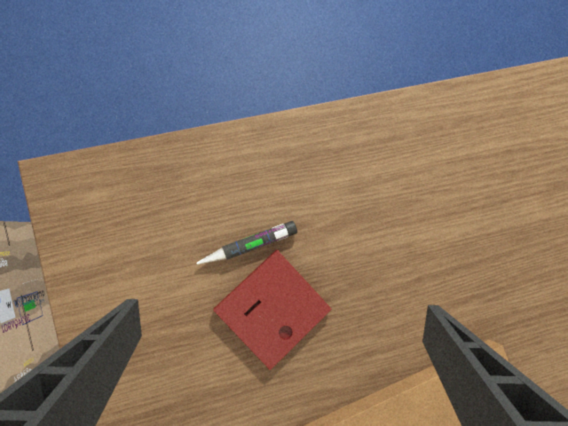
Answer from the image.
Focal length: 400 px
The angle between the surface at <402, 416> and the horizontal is 0 degrees.
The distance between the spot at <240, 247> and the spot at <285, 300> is 77 mm.
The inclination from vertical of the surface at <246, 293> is 90 degrees.
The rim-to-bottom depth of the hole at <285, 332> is 6 mm.
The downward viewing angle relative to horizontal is 82 degrees.
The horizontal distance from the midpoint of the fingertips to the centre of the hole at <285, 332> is 93 mm.
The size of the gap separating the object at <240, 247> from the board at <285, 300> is 9 mm.
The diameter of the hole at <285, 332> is 15 mm.
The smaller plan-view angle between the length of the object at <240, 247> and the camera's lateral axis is 20 degrees.
